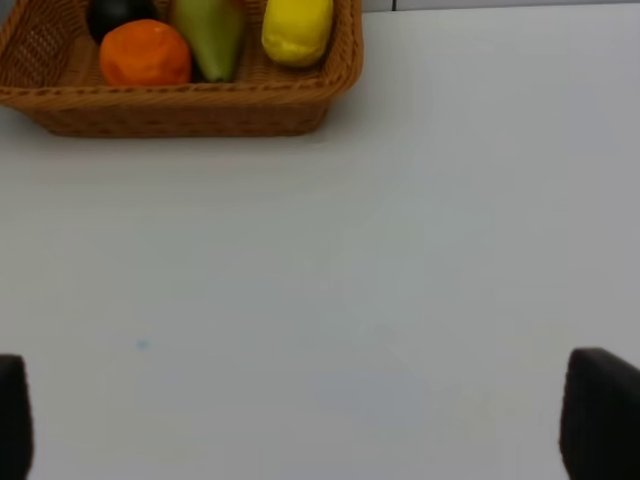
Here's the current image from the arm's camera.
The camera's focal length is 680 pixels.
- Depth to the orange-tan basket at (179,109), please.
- 51.4 cm
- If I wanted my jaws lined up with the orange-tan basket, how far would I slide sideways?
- left by 7.7 cm
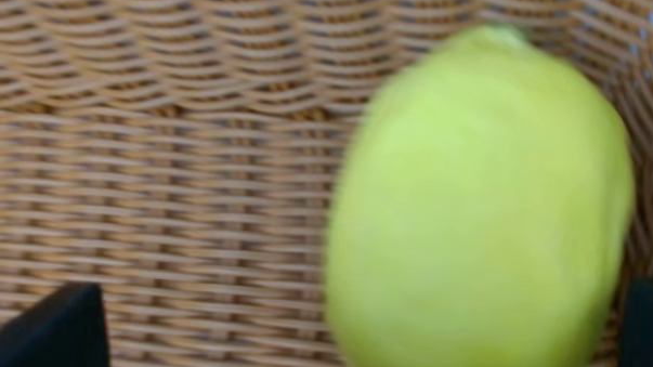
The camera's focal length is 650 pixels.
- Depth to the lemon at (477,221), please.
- 11.8 cm
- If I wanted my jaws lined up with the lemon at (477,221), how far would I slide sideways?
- right by 1.9 cm
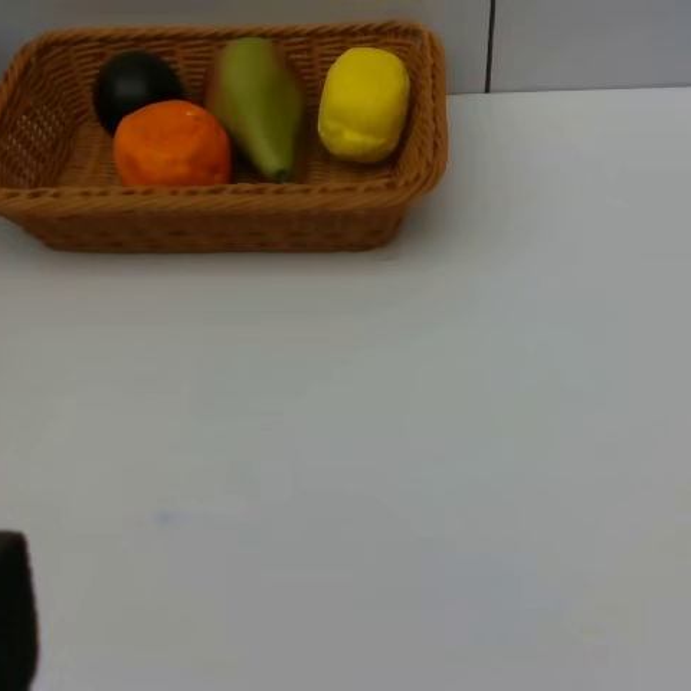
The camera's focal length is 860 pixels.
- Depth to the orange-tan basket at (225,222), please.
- 51.9 cm
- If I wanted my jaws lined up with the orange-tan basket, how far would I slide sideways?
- left by 7.8 cm
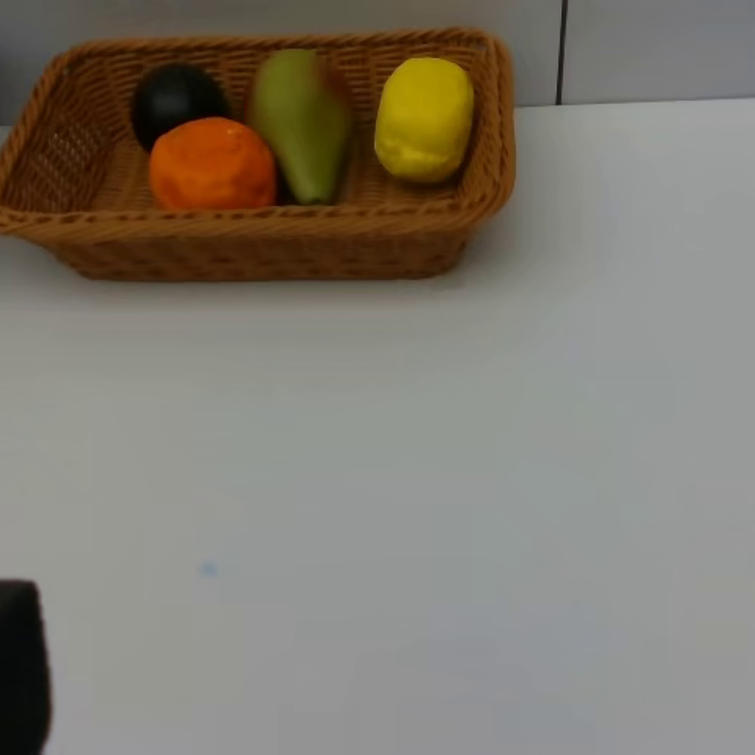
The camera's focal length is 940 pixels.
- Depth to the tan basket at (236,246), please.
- 51.9 cm
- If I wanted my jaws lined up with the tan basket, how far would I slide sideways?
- left by 8.8 cm
